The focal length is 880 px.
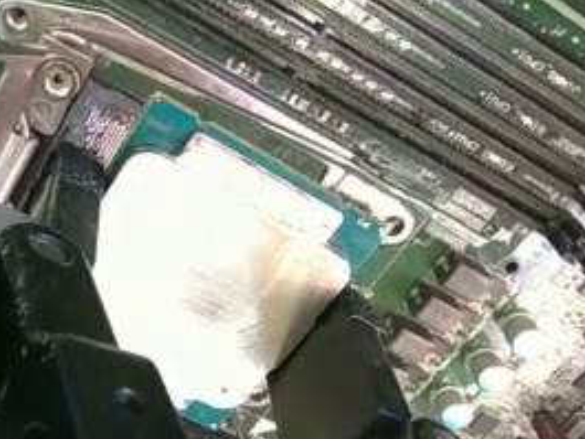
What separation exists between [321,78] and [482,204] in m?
0.050

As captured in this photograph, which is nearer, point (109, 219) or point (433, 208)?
point (109, 219)

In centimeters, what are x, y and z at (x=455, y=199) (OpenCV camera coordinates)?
(3.6, -0.4, 20.6)

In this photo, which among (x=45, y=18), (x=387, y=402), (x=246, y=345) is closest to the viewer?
(x=387, y=402)

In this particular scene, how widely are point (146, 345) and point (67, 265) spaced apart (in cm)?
4.4

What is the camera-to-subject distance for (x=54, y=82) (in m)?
0.174

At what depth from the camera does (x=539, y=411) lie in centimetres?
23.9

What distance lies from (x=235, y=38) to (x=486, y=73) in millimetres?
52

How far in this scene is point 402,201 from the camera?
20.4 centimetres

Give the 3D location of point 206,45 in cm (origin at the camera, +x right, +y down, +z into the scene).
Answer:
(-1.8, -3.5, 18.0)

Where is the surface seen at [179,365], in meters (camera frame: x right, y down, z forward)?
(-0.020, 0.025, 0.151)

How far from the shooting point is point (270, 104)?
188 mm

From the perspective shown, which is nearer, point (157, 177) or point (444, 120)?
point (157, 177)

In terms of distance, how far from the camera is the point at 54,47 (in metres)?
0.172

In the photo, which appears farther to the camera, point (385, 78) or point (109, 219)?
point (385, 78)

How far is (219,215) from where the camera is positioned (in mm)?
138

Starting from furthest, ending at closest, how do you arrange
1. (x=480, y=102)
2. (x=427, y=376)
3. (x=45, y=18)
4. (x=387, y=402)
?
(x=427, y=376), (x=480, y=102), (x=45, y=18), (x=387, y=402)

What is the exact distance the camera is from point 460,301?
217 mm

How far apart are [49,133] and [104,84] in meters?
0.015

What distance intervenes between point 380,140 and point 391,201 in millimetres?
15

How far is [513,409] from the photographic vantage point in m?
0.239

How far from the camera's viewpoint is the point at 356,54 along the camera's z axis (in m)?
0.184
